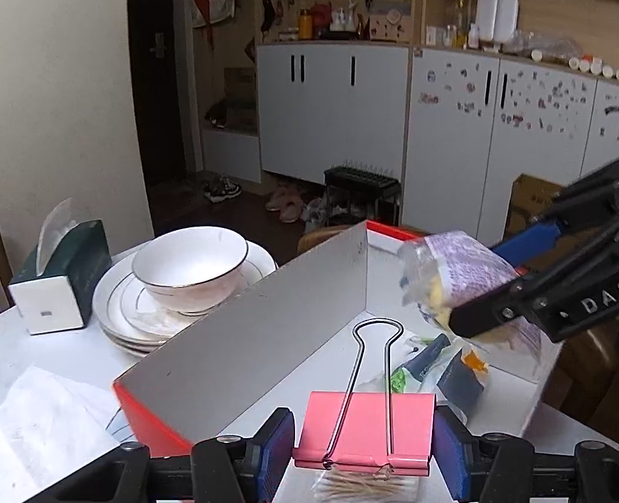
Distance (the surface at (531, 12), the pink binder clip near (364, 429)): 214.8 centimetres
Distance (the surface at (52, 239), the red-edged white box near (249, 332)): 31.1 centimetres
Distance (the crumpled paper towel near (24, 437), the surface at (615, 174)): 50.4 centimetres
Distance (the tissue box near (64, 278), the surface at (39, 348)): 9.2 centimetres
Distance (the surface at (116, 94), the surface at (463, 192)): 149.1 centimetres
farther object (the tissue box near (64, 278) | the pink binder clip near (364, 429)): The tissue box
